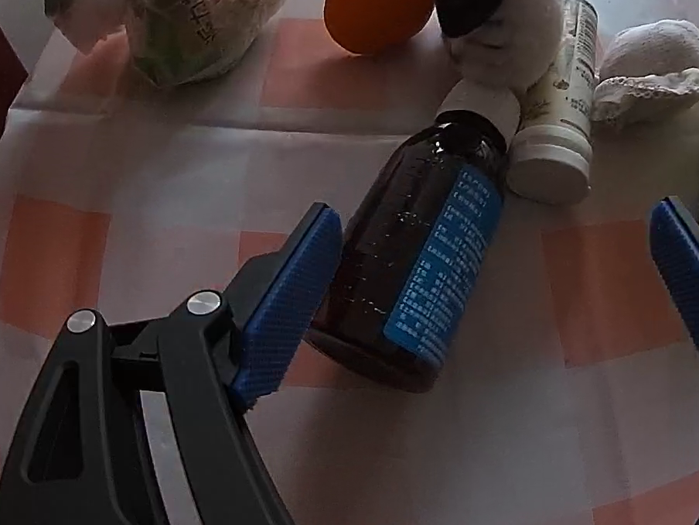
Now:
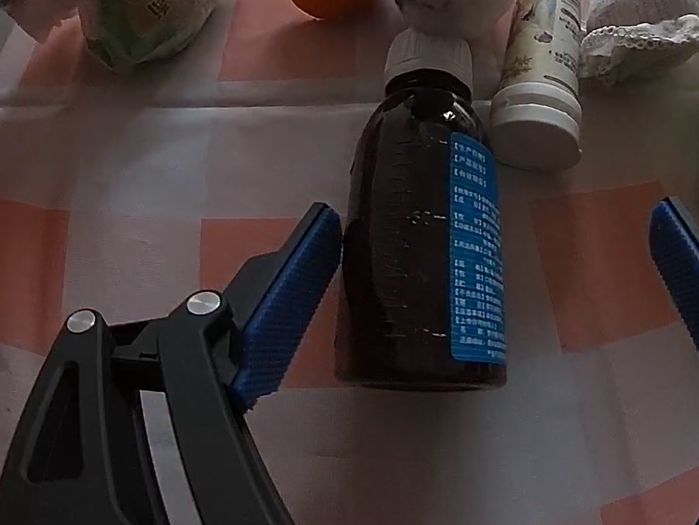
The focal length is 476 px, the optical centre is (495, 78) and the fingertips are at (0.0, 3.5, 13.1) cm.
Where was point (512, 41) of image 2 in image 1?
[533, 87]
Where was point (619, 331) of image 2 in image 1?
[618, 350]
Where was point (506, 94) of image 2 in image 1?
[526, 134]
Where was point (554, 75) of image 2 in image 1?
[569, 119]
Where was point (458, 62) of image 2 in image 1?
[504, 110]
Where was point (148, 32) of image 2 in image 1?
[195, 55]
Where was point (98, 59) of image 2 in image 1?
[145, 76]
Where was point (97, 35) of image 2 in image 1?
[145, 53]
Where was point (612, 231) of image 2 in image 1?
[615, 260]
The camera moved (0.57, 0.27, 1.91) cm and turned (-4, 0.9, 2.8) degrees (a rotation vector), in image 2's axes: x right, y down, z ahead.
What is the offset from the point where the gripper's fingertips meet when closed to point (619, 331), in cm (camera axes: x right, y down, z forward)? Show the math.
Match in image 1: (618, 350)
Lens distortion: too large to triangulate
Depth by eye ≈ 14.0 cm
Right of the camera ≈ 4.2 cm
Down from the camera ≈ 8.5 cm
From the fingertips = (right, down, depth) - fingertips = (4.2, 8.5, 14.0) - (0.0, 3.5, 13.1) = (4.2, 5.0, 0.9) cm
Is that point where the fingertips would close? no
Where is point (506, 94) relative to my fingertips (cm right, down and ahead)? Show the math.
Match in image 1: (526, 134)
Lens distortion: small
With the camera's turn undone = (526, 134) rotated by (4, -0.9, -2.8) degrees = (520, 99)
Shift in x = 520 - 506 = 14 px
Pixels from centre = 520 - 495 = 25 px
Depth = (focal length · move right - pixels from centre · move ahead) / shift = (476 · 0.57 - 25 · 1.91) / 14 = (271.32 - 47.75) / 14 = 223.57 / 14 = 16.0 cm
Right of the camera = (x - centre x) · depth / focal length = (506 - 495) · 16.0 / 476 = 0.4 cm
Down from the camera = (y - centre y) · depth / focal length = (94 - 78) · 16.0 / 476 = 0.5 cm
From the fingertips = (right, down, depth) - fingertips = (0.4, 0.5, 16.0) - (0.0, 3.5, 13.1) = (0.4, -3.0, 2.9) cm
Is that point where the fingertips would close? no
